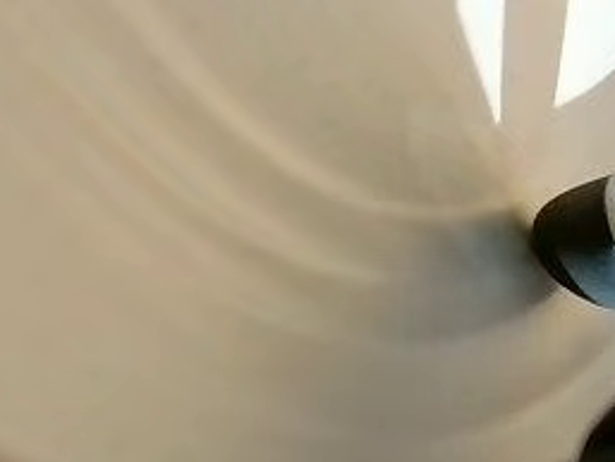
Input: Could you estimate how far point x=530, y=29 is from the camera? I need it in centimetres. Reply in plain English.
Output: Maybe 11.1 cm.
Input: Could you estimate how far point x=465, y=106 is from the camera? I need it in centimetres. Reply in plain English.
Output: Maybe 10.8 cm.
Input: Could you estimate how far point x=494, y=233 is from the camera? I need it in centimetres. Reply in plain English.
Output: Maybe 10.7 cm.
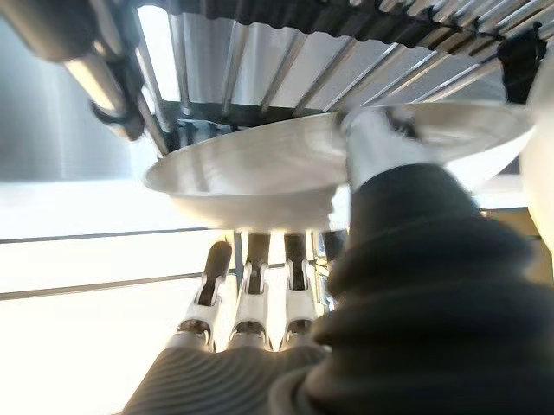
Input: Could you estimate how far point x=270, y=111 is from the camera? I need it in centimetres. Reply in plain English.
Output: Maybe 23.3 cm.
Input: Could you estimate how far point x=444, y=40 is from the camera? I need it in centimetres. Reply in plain English.
Output: Maybe 15.2 cm.
Input: Could you estimate how far point x=241, y=120 is from the camera? I need it in centimetres. Reply in plain English.
Output: Maybe 23.9 cm.
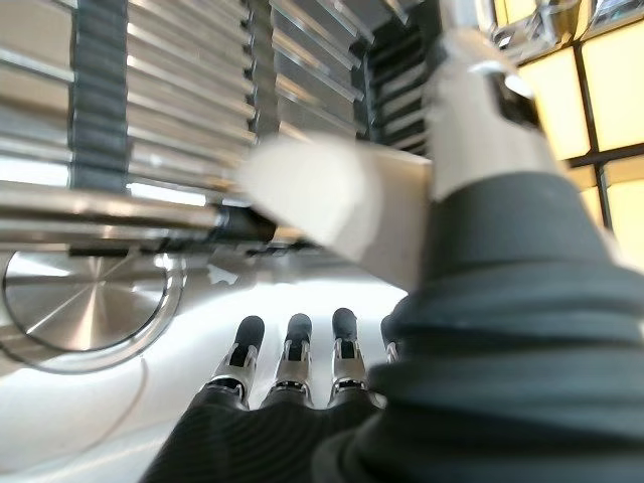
Input: Could you estimate how far point x=560, y=145 is from the camera? I need it in centimetres. Reply in plain English.
Output: Maybe 29.1 cm.
Input: Could you estimate how far point x=83, y=113 is from the camera? I need it in centimetres. Reply in plain English.
Output: Maybe 12.2 cm.
Input: Could you estimate how far point x=523, y=51 is from the camera? I need it in centimetres. Reply in plain English.
Output: Maybe 27.4 cm.
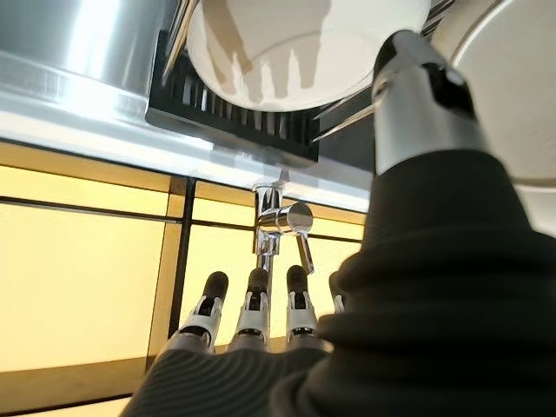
Input: Could you estimate how far point x=265, y=233 is from the camera? I need it in centimetres. Reply in plain English.
Output: Maybe 33.2 cm.
Input: Could you estimate how far point x=327, y=55 is from the camera? I need it in centimetres. Reply in plain English.
Output: Maybe 19.8 cm.
Input: Could you estimate how far point x=333, y=34 is from the camera? I need it in centimetres. Reply in plain English.
Output: Maybe 17.9 cm.
